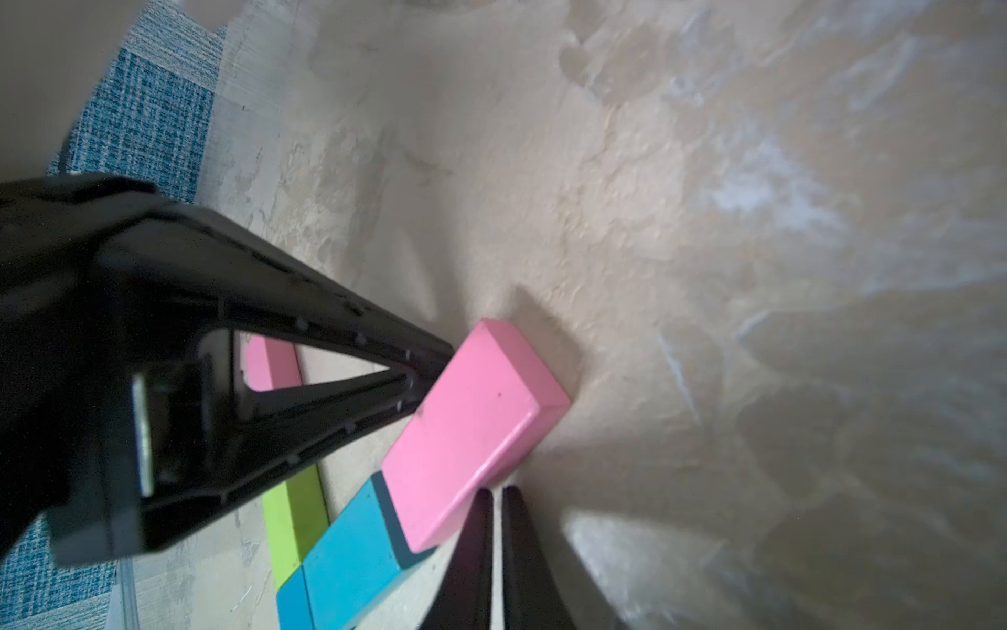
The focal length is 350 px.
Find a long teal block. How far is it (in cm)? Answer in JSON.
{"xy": [362, 560], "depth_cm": 11.5}
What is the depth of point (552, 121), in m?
0.10
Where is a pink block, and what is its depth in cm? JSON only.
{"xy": [498, 401], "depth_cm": 9.0}
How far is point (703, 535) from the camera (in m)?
0.07
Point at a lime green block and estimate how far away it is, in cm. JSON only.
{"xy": [295, 510], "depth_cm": 15.2}
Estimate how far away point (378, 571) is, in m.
0.11
